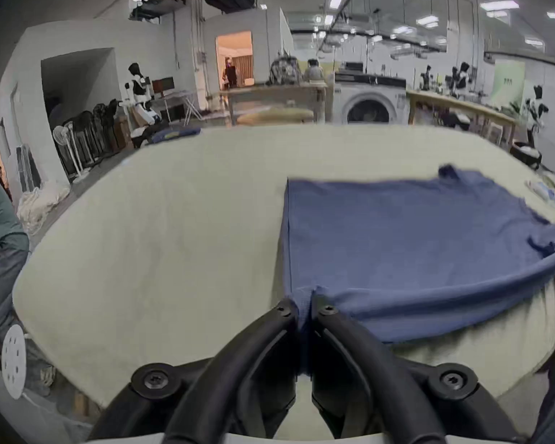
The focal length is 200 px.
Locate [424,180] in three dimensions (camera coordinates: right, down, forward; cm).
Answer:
(37.2, -10.0, 42.6)

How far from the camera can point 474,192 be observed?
36.6cm

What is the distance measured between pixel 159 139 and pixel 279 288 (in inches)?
37.74

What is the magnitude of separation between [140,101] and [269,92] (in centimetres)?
282.8

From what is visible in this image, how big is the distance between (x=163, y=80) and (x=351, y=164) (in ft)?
18.375

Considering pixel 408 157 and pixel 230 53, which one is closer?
pixel 408 157

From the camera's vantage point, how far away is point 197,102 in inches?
196.75

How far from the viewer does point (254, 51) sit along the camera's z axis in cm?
457.7

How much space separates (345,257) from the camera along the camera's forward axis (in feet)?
0.974

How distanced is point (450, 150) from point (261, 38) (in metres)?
6.290

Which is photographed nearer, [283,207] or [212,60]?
[283,207]

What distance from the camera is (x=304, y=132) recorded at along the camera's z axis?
0.818 metres

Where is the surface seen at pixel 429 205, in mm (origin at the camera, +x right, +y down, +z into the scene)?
(331, -32, 367)

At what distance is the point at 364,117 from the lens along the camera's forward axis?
1367mm

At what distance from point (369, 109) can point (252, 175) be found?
52.40 inches

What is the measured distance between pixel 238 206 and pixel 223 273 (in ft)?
0.542

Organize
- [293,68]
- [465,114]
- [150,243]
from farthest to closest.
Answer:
[465,114], [293,68], [150,243]

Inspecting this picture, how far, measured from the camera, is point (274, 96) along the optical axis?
142.4 cm

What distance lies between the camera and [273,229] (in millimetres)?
364

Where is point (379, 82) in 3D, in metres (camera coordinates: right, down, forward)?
(0.730, -1.018, 1.139)

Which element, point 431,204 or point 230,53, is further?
point 230,53

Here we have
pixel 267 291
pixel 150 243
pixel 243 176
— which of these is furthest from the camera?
pixel 243 176

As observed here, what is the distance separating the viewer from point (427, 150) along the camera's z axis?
0.609m
